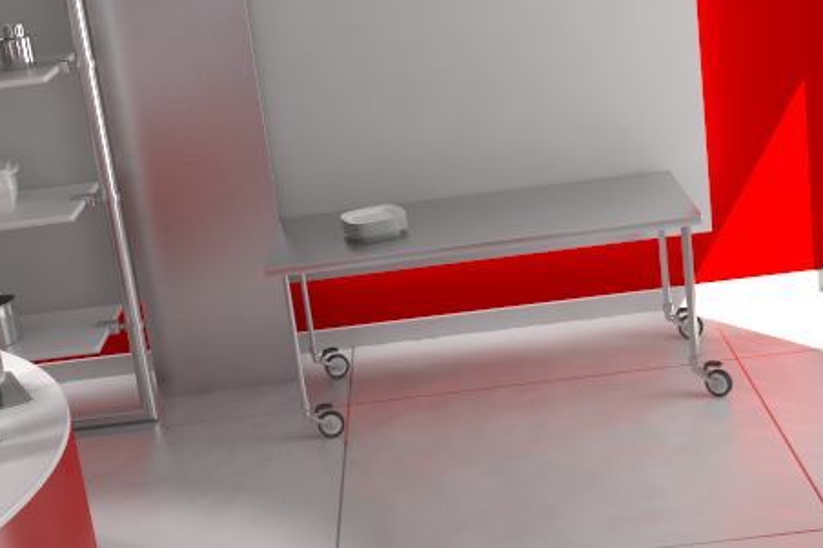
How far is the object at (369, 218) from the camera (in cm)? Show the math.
Opposite edges: (340, 216), (406, 219)
Actual size ≈ 24.6 cm
Size in pixels = √((406 - 340)² + (219 - 216)²) = 66 px
Focal length ≈ 1610 px
Depth = focal length · actual size / size in pixels = 1610 · 24.6 / 66 = 600.1 cm
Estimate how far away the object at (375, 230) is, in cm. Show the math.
Opposite edges: (345, 237), (406, 226)
Actual size ≈ 23.0 cm
Size in pixels = √((406 - 345)² + (237 - 226)²) = 62 px
Depth = focal length · actual size / size in pixels = 1610 · 23.0 / 62 = 597.3 cm
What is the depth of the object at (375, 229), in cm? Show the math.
Opposite edges: (345, 235), (406, 227)
Actual size ≈ 23.1 cm
Size in pixels = √((406 - 345)² + (235 - 227)²) = 62 px
Depth = focal length · actual size / size in pixels = 1610 · 23.1 / 62 = 599.9 cm
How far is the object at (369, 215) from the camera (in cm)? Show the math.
Opposite edges: (340, 217), (406, 211)
Actual size ≈ 24.4 cm
Size in pixels = √((406 - 340)² + (217 - 211)²) = 66 px
Depth = focal length · actual size / size in pixels = 1610 · 24.4 / 66 = 595.2 cm
